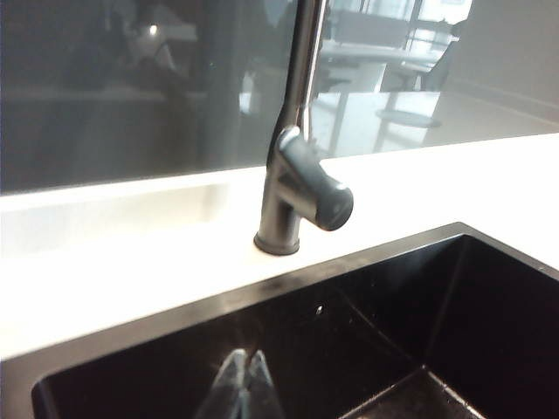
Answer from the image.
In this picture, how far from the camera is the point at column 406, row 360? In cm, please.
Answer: 51.2 cm or so.
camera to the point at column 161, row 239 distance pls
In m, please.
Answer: Looks like 0.379 m.
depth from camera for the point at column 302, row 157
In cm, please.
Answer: Looks like 28.2 cm.
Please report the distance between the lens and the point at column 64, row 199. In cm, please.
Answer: It's roughly 33.9 cm from the lens.
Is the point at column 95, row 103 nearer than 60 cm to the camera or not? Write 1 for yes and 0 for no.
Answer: 1
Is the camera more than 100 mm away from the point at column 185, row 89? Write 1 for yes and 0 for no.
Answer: 1
